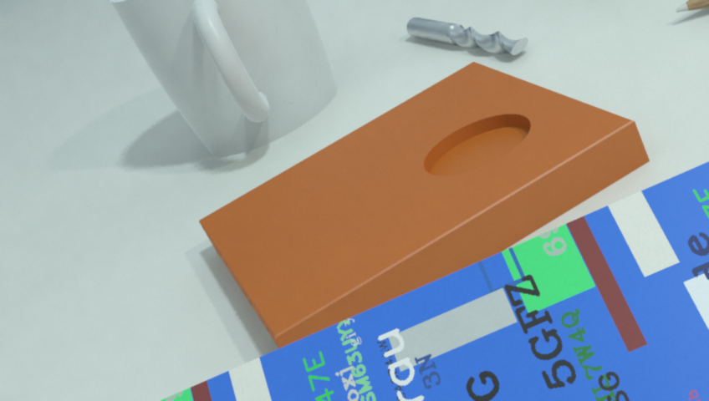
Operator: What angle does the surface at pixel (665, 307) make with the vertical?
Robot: 55 degrees.
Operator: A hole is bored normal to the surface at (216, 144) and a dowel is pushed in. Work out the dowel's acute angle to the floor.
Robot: 9 degrees.
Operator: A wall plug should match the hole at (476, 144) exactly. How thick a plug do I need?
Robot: 4cm.
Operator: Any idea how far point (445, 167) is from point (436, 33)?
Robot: 15cm.
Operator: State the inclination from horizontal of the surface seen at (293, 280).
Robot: 0 degrees.
